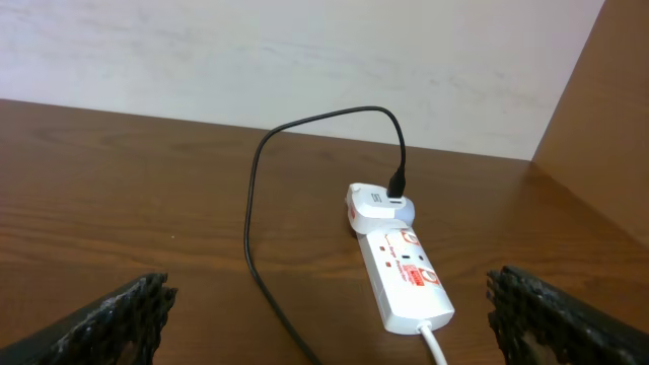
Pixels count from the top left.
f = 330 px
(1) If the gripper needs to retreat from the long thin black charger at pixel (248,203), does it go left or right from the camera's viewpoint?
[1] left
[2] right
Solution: 2
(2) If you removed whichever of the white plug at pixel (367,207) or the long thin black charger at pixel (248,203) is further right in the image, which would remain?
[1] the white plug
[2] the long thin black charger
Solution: 2
